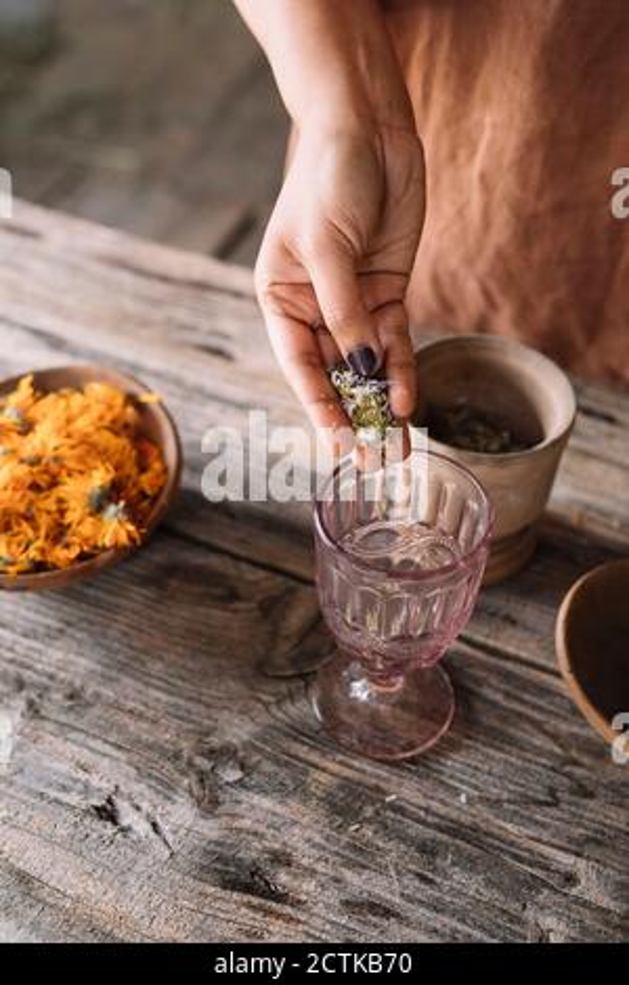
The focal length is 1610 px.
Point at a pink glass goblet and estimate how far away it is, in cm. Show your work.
Location: (395, 598)
Edge pixels: (376, 757), (414, 451)
Size in pixels = sqrt((414 - 376)^2 + (757 - 451)^2) = 308 px
Physical size: about 15.6 cm
Depth = focal length * physical size / size in pixels = 1610 * 15.6 / 308 = 81.5 cm
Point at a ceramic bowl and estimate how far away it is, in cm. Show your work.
Location: (518, 409)
Edge pixels: (479, 336), (529, 558)
Size in pixels = sqrt((529 - 479)^2 + (558 - 336)^2) = 228 px
Physical size: about 12.4 cm
Depth = focal length * physical size / size in pixels = 1610 * 12.4 / 228 = 87.6 cm
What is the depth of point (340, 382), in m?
0.841
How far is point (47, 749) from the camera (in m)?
0.799
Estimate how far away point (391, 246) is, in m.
0.901
